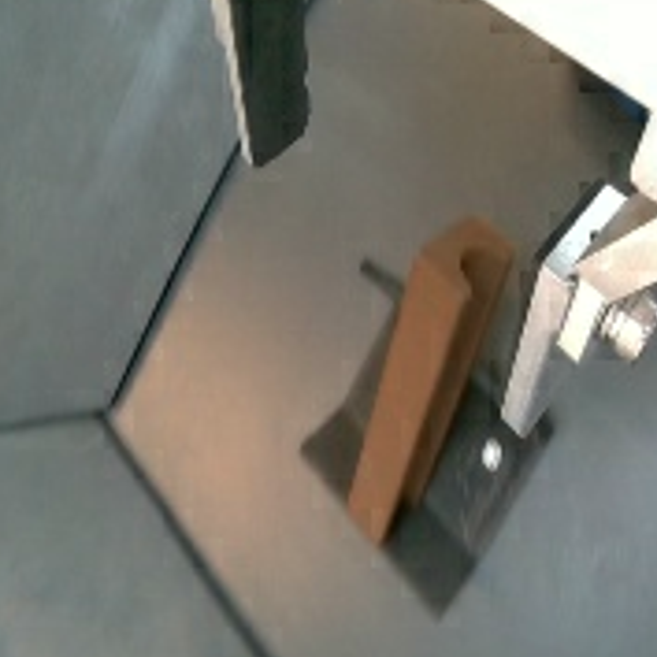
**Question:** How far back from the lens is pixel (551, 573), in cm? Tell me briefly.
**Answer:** 33.7 cm, roughly.

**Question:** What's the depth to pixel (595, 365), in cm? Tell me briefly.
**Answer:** Maybe 33.6 cm.

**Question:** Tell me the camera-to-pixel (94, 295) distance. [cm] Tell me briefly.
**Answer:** I'd say 47.4 cm.

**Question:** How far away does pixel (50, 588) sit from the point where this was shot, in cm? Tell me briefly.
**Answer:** Its depth is about 42.9 cm.

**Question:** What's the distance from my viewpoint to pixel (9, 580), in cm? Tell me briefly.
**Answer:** It's about 43.1 cm away.

